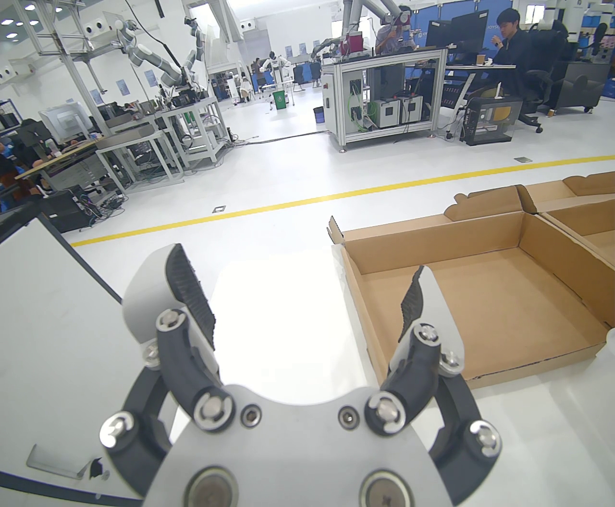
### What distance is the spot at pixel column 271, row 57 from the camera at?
Around 5813 millimetres.

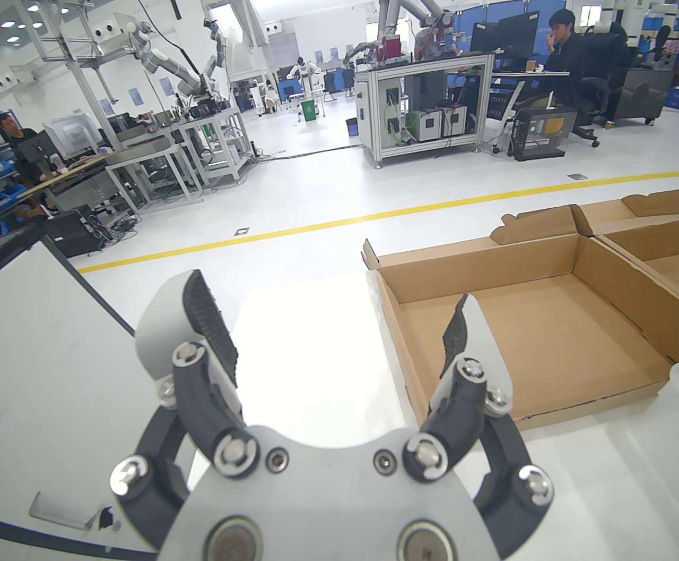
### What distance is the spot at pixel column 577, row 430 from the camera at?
Around 233 millimetres.

